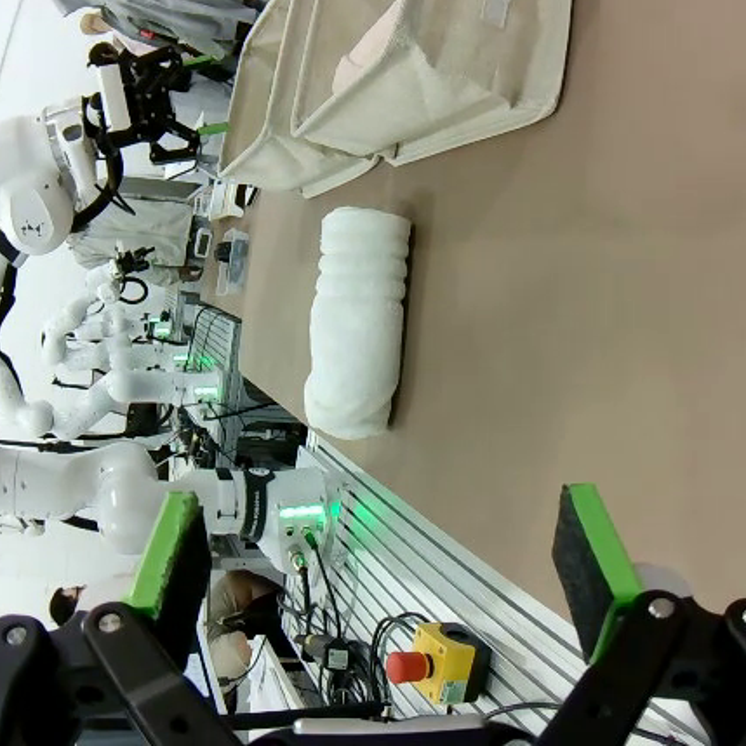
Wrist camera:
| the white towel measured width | 3.4 in |
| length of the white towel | 8.3 in |
